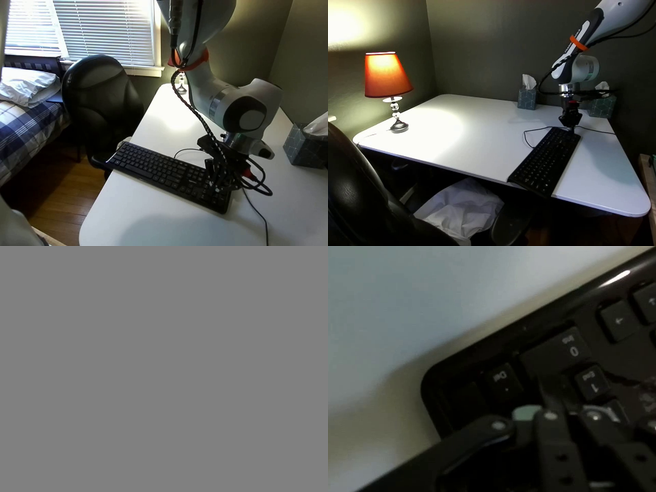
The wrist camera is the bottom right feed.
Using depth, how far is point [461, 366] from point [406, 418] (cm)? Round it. 4
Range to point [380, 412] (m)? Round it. 0.19
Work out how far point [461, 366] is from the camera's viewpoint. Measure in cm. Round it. 18
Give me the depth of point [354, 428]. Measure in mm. 194
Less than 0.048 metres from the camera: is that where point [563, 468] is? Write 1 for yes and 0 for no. 0
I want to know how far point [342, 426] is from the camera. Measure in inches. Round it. 8
